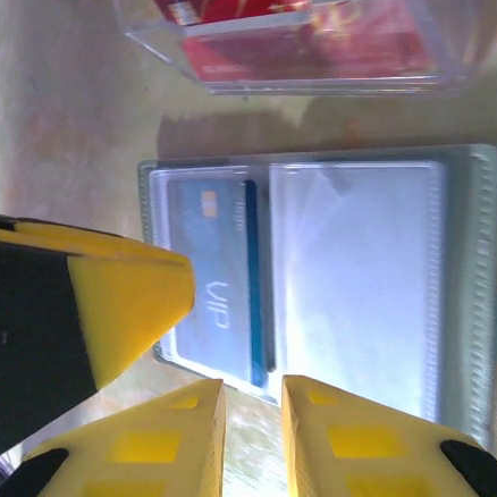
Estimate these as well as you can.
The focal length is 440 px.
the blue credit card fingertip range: 102 mm.
